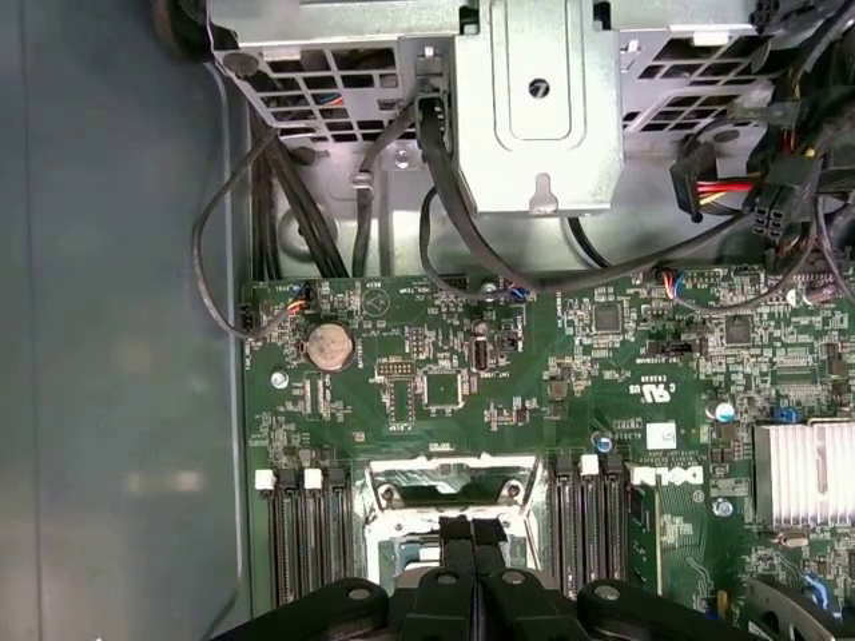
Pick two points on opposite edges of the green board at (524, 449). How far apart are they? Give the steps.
True span ≈ 22.6 cm
Endpoints: (247, 452), (752, 447)
Span in pixels = √((752 - 247)² + (452 - 447)²) = 505 px
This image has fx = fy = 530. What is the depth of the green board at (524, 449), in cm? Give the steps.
Distance from the camera = focal length × true span / span in pixels = 530 × 22.6 / 505 = 23.7 cm
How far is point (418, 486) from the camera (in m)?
0.230
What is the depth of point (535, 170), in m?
0.153
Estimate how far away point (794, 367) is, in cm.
23.3
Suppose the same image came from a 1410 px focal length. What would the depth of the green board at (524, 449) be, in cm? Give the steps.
Distance from the camera = focal length × true span / span in pixels = 1410 × 22.6 / 505 = 63.1 cm
